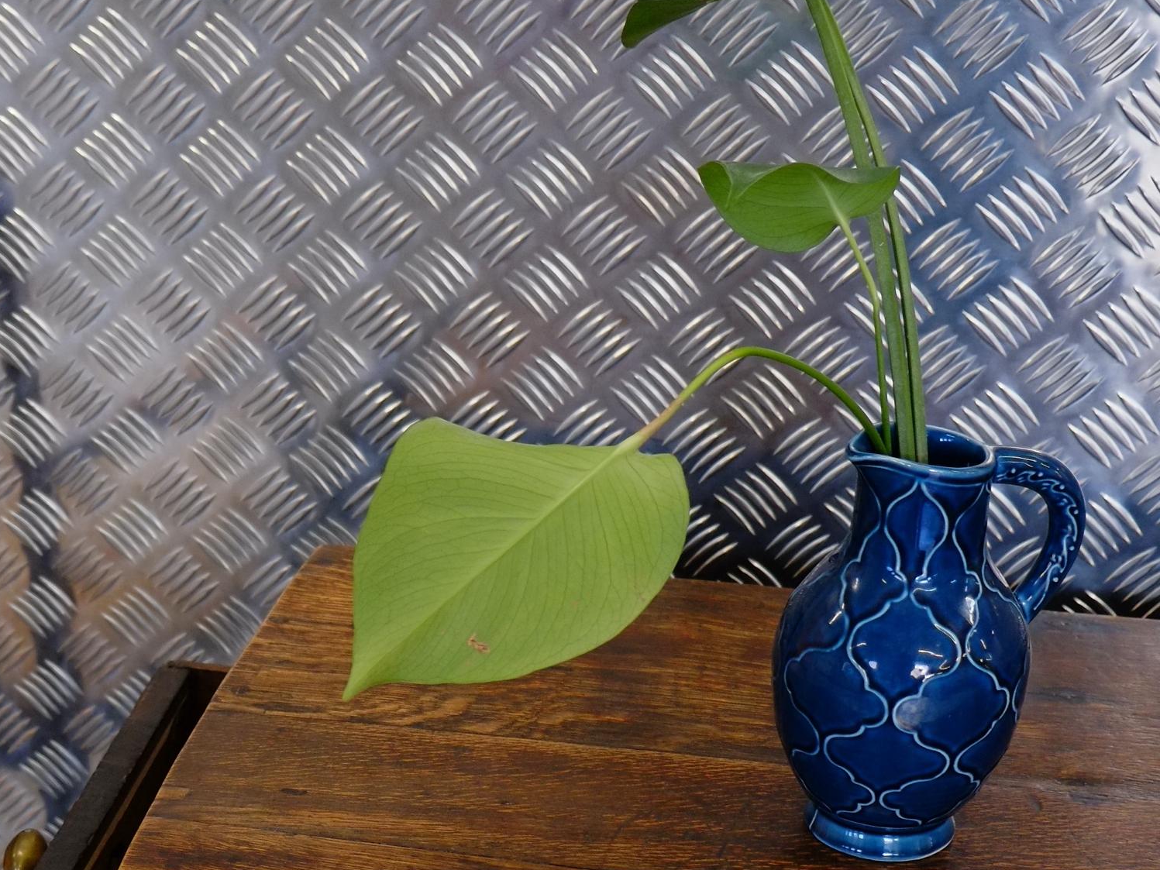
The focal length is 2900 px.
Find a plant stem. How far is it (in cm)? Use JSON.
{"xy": [863, 156], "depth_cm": 147.8}
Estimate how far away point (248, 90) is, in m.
1.897
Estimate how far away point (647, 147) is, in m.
1.842
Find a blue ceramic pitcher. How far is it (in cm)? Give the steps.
Location: (914, 648)
Opposite edges: (848, 850), (977, 445)
Apparent span = √((977 - 848)² + (850 - 445)²) = 425 px
True span ≈ 21.8 cm
Distance from the camera = focal length · true span / apparent span = 2900 · 21.8 / 425 = 148.8 cm
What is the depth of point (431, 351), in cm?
193.5
